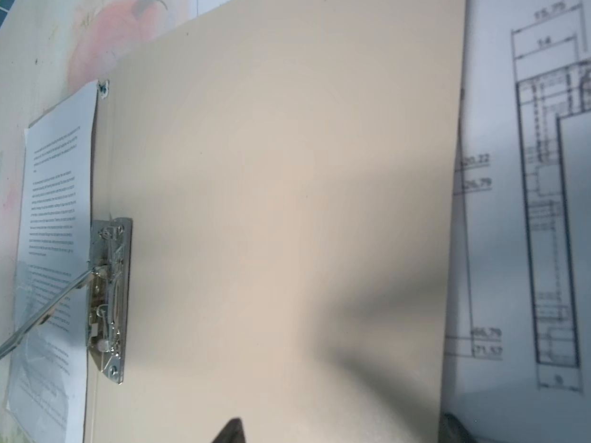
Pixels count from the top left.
What depth would a depth sensor at the camera report for the spot at pixel [341, 305] in meters?
Answer: 0.113 m
Does the text sheet near [58, 228] appear closer to the camera than the spot at pixel [167, 218] in this picture?
Answer: No
At what distance from the camera does the spot at pixel [441, 442] appear in meters?
Answer: 0.080 m
Does the spot at pixel [322, 275] lie beyond 0.2 m of the camera?
Answer: No
